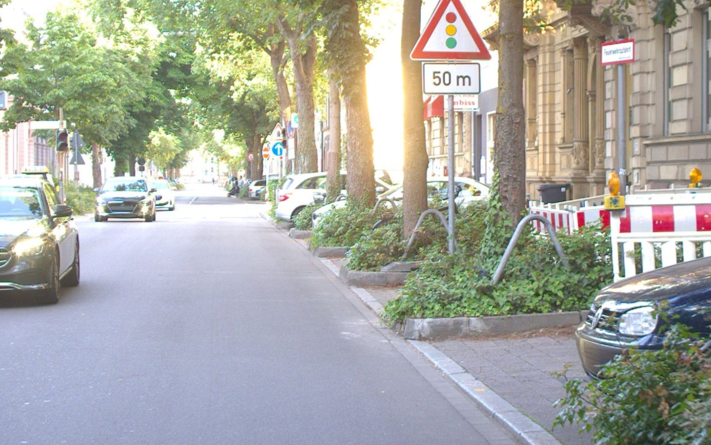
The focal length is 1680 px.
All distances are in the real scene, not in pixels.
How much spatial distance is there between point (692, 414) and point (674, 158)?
24.7 meters

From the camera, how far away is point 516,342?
1484 cm

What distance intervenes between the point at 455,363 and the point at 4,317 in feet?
20.4

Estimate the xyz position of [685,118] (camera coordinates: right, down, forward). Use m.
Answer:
(5.93, -1.85, 30.30)

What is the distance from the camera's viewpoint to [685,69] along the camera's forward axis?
100 feet

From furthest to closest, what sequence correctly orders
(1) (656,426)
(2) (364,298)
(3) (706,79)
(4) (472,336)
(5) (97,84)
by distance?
(5) (97,84) → (3) (706,79) → (2) (364,298) → (4) (472,336) → (1) (656,426)

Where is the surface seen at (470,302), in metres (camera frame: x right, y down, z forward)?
(1.05, 0.73, 15.43)

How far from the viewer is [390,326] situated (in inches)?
664

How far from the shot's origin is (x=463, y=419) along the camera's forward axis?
1060 centimetres

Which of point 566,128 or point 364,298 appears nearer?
point 364,298

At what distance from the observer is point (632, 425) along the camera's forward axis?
23.8ft

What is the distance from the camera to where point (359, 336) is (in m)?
15.8

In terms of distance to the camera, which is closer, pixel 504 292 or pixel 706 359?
pixel 706 359

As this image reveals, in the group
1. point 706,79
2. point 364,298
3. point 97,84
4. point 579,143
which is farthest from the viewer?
point 97,84

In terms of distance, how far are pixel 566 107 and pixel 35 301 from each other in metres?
24.2

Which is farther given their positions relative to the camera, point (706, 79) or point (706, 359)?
point (706, 79)

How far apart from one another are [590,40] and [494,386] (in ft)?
86.2

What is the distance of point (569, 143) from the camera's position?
137ft

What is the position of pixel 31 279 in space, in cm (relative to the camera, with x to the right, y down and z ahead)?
(-363, 63, 1868)

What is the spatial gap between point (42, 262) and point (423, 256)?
621cm

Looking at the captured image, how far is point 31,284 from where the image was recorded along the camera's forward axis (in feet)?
61.6

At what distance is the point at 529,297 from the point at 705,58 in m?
15.0

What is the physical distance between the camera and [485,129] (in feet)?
180
